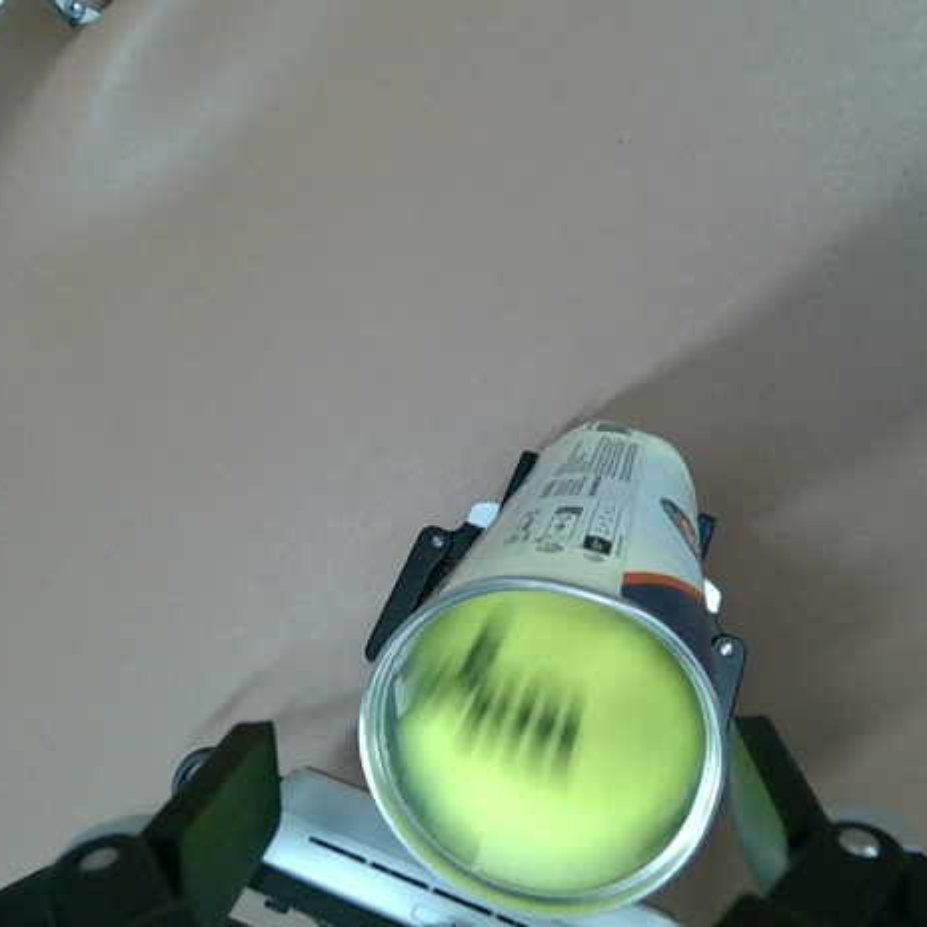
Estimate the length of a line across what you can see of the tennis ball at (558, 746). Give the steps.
Physical span ≈ 6.6 cm
Edge pixels: (409, 704), (698, 786)
Span in pixels = √((698 - 409)² + (786 - 704)²) = 300 px
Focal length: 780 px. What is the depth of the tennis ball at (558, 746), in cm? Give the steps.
Distance from the camera = focal length · physical span / span in pixels = 780 · 6.6 / 300 = 17.2 cm
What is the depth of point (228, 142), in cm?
36.9
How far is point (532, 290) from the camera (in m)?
0.35
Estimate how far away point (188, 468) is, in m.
0.41
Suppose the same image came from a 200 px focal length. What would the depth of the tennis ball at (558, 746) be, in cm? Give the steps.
Distance from the camera = focal length · physical span / span in pixels = 200 · 6.6 / 300 = 4.4 cm
